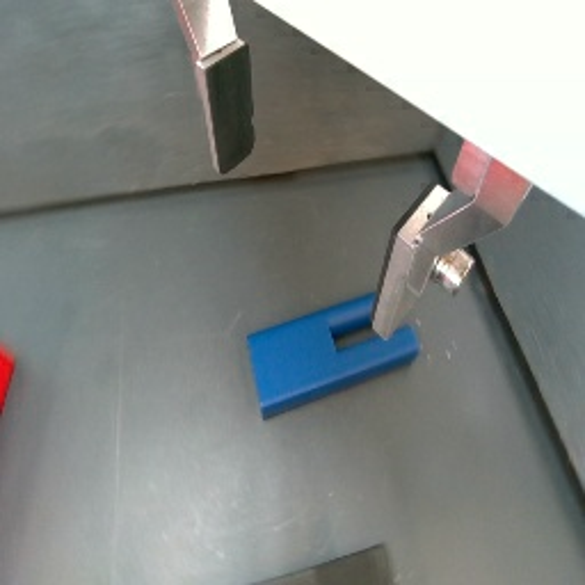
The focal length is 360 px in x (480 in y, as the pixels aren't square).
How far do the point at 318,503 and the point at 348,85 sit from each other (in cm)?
22.4

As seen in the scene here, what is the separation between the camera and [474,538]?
188 millimetres

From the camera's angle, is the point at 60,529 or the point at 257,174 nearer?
the point at 60,529

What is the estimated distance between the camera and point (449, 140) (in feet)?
0.94

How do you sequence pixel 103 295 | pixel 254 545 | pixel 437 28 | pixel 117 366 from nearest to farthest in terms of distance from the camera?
1. pixel 437 28
2. pixel 254 545
3. pixel 117 366
4. pixel 103 295

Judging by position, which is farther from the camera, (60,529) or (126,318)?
(126,318)

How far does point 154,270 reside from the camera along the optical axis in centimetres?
25.2

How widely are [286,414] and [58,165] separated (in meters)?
0.21

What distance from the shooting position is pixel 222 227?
0.27m

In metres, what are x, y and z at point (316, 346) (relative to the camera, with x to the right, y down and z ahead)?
(0.019, 0.024, 0.215)

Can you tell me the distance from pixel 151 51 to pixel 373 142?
0.17 metres

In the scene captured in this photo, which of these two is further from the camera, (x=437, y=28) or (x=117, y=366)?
(x=117, y=366)

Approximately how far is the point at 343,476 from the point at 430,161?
211mm

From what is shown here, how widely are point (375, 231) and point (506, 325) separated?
3.94 inches

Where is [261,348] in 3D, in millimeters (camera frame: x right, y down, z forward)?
(-14, 25, 214)

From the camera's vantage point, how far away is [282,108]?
0.27 metres

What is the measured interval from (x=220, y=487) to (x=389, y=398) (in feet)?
0.35

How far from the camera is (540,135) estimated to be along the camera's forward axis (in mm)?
56

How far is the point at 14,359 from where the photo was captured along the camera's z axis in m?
0.22

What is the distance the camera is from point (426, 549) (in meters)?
0.19

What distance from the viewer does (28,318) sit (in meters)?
0.23

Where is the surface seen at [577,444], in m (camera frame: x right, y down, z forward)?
(0.160, 0.063, 0.194)

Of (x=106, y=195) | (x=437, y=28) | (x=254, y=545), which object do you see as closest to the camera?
(x=437, y=28)
